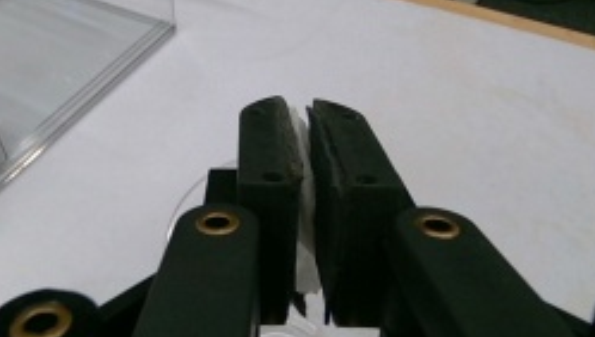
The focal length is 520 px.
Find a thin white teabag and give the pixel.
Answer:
[304,230]

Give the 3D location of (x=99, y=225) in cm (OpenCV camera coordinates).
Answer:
(-9.9, 2.8, 25.4)

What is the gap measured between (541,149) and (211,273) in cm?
29.3

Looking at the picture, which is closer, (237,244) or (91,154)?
(237,244)

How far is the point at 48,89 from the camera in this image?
26.7 centimetres

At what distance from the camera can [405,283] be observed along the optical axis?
7.1 cm

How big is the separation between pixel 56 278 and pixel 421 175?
0.632ft

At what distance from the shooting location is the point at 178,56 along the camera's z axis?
345 mm

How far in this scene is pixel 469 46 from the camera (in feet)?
1.231

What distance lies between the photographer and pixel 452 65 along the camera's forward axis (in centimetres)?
36.0

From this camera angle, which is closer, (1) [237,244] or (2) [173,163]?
(1) [237,244]

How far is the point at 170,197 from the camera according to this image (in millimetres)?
268

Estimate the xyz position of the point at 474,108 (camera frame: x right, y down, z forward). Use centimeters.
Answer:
(11.0, -3.8, 33.2)

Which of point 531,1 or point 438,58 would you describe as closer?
point 438,58

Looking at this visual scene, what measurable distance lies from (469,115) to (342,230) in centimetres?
26.8

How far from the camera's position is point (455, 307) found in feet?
0.196

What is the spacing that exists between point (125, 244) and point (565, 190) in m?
0.232

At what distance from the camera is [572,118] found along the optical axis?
333mm
